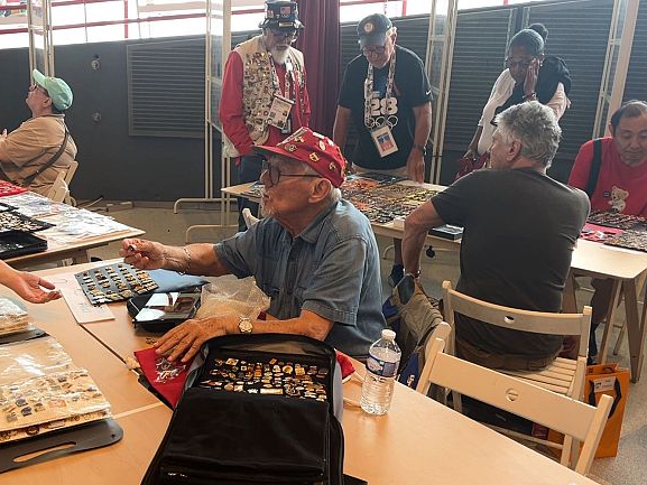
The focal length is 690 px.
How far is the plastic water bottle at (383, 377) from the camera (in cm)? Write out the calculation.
Opposite edges: (389, 329), (373, 415)
True size: about 19.5 cm
Size in pixels = sqrt((389 - 373)^2 + (415 - 329)^2) = 87 px
Depth = focal length * true size / size in pixels = 690 * 19.5 / 87 = 154.7 cm
